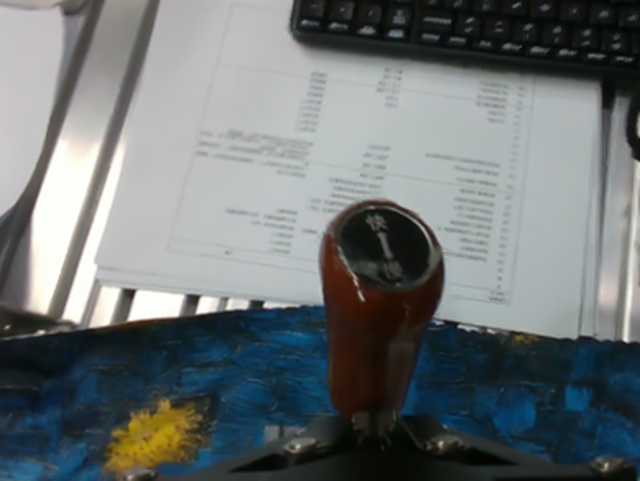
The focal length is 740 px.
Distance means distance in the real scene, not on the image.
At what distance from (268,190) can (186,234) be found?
0.058 meters

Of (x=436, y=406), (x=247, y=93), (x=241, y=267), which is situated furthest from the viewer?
(x=247, y=93)

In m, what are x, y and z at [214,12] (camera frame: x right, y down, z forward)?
(-0.073, -0.158, 0.522)

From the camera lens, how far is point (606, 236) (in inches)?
17.57

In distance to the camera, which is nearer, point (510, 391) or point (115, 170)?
point (510, 391)

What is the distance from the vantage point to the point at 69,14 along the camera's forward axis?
21.08 inches

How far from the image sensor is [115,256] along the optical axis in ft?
1.565

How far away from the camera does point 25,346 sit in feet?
1.458

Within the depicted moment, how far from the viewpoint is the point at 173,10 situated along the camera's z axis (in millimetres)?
526

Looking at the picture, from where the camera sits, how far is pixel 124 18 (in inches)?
20.84

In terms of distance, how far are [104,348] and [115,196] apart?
0.098 metres

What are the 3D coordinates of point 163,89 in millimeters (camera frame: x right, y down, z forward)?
(-104, -101, 508)

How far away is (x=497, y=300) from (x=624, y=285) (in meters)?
0.077

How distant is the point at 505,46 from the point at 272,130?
0.162 metres

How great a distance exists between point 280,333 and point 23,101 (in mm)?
238

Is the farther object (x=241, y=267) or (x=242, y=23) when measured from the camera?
(x=242, y=23)

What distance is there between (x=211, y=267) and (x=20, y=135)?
0.159 metres

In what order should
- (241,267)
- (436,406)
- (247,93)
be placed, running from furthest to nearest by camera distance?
(247,93) > (241,267) > (436,406)

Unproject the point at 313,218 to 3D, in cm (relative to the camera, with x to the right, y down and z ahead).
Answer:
(-0.4, -1.4, 47.0)

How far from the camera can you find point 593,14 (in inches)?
18.45

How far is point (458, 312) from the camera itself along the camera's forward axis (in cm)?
44.2

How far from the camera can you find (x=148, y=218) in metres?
0.482

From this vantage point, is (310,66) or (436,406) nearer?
(436,406)
